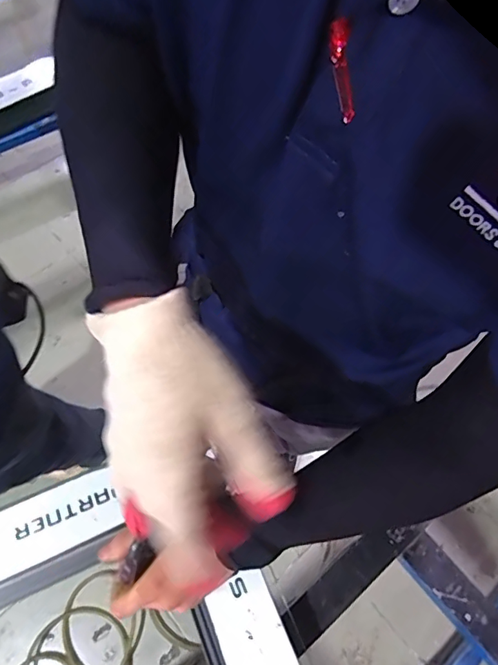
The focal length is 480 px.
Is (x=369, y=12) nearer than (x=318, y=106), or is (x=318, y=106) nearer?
(x=369, y=12)

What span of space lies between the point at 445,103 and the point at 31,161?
75.17 inches

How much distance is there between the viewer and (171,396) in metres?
0.268

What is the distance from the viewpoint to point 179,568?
0.413 meters

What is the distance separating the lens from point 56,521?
0.499 m

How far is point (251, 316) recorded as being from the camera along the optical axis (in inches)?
16.85

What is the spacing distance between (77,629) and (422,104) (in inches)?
54.64

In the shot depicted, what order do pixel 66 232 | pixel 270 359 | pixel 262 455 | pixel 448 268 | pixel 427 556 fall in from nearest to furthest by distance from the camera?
pixel 448 268 → pixel 262 455 → pixel 270 359 → pixel 427 556 → pixel 66 232

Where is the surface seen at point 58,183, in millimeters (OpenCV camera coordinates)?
(-720, -564, 1801)

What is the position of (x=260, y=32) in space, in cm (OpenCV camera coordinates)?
(0.5, -13.6, 21.7)

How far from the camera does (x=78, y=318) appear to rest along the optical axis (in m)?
1.554

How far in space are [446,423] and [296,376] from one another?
16.3cm

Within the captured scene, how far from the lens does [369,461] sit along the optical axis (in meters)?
0.383

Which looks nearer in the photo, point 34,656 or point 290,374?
point 290,374

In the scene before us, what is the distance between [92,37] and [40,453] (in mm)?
731

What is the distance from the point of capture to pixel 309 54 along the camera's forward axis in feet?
0.702

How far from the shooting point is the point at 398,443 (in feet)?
1.231

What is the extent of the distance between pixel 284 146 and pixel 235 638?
0.446 meters

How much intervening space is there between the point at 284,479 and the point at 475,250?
0.521 feet

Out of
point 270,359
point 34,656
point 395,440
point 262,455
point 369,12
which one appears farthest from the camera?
point 34,656

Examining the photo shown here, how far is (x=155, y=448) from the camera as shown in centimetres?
26.6

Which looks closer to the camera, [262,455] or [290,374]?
[262,455]

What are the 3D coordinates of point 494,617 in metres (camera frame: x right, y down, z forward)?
(0.265, 0.307, 0.514)
